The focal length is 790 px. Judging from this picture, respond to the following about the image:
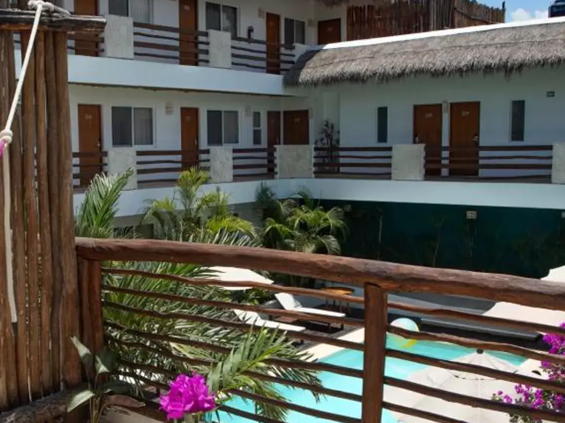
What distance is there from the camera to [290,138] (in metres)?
18.9

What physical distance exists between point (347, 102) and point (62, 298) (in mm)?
14846

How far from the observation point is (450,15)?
19.9 m

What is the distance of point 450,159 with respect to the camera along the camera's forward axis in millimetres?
16387

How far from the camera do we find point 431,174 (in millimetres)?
16802

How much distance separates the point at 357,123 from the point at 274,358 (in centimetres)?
1491

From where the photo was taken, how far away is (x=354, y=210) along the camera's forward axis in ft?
57.8

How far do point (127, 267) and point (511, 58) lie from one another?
12201 mm

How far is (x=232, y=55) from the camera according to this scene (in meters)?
16.8

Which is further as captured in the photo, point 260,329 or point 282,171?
point 282,171

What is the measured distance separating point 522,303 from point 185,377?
1307mm

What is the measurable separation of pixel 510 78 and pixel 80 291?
44.3 ft

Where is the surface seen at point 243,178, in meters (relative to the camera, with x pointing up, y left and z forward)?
(0.67, 0.86, 16.78)

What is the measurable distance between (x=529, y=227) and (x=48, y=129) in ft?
44.7

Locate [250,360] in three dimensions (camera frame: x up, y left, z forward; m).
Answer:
(-0.67, 0.15, 3.53)

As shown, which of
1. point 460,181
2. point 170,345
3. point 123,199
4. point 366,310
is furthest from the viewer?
point 460,181

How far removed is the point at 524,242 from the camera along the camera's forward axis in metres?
16.1

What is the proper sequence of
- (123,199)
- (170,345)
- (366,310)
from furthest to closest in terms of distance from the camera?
1. (123,199)
2. (170,345)
3. (366,310)

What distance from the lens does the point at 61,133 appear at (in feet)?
13.0

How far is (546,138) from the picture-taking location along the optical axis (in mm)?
16123

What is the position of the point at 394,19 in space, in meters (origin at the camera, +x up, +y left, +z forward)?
(4.32, -2.43, 19.10)

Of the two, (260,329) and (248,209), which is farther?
(248,209)

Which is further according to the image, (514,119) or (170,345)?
(514,119)
